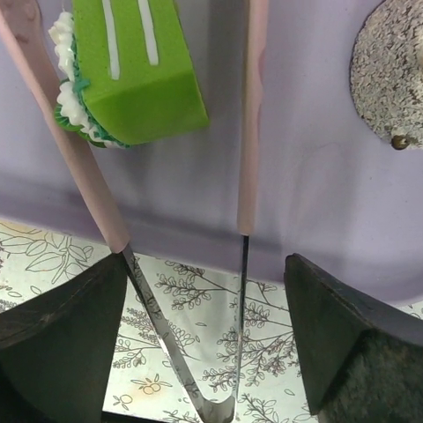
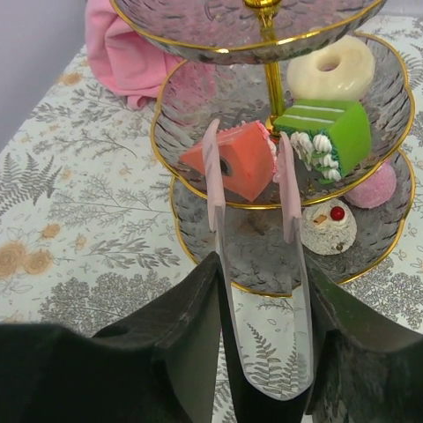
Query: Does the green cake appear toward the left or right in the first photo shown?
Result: Left
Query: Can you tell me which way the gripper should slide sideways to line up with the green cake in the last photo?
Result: Right
